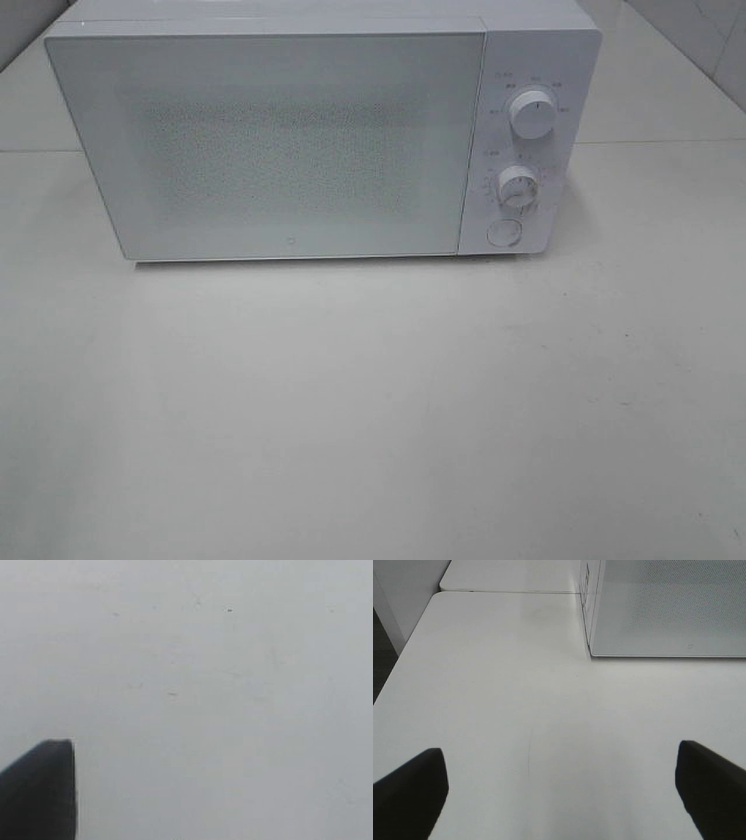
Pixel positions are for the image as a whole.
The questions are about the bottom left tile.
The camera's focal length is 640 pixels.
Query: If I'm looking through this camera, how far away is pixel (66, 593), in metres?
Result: Looks like 0.479 m.
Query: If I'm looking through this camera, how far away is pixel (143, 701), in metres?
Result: Looks like 0.424 m.
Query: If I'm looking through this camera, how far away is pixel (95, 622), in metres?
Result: Looks like 0.463 m.
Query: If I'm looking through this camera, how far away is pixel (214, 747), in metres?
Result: Looks like 0.403 m.
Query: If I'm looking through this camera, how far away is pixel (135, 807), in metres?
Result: Looks like 0.386 m.
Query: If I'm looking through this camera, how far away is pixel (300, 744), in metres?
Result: Looks like 0.398 m.
